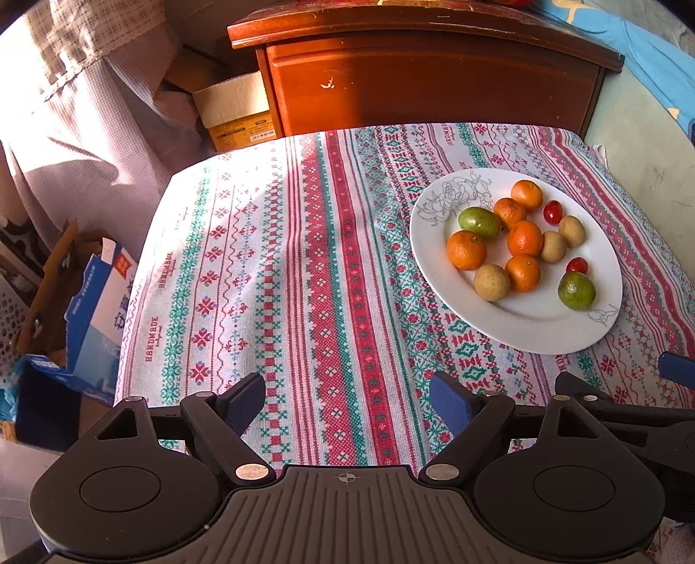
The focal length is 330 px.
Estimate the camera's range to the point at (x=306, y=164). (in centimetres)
approx. 33.1 cm
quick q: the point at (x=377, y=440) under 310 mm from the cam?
yep
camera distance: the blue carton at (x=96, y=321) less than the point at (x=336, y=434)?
nope
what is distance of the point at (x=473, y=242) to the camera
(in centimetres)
approx. 22.5 cm
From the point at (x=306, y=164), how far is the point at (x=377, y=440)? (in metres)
approx. 0.283 m
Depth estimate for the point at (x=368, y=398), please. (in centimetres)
approx. 20.3 cm
